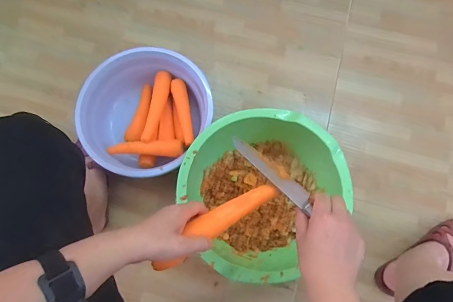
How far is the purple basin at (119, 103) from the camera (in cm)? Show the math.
Opposite edges: (74, 111), (214, 111)
Real size: about 32.5 cm
Size in the image = 214 - 74 = 140 px
Focal length: about 330 px
Depth = focal length * real size / size in the image = 330 * 32.5 / 140 = 76.6 cm
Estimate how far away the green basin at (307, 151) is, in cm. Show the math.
Opposite edges: (174, 199), (353, 198)
Real size: about 38.2 cm
Size in the image = sqrt((353 - 174)^2 + (199 - 198)^2) = 179 px
Depth = focal length * real size / size in the image = 330 * 38.2 / 179 = 70.4 cm
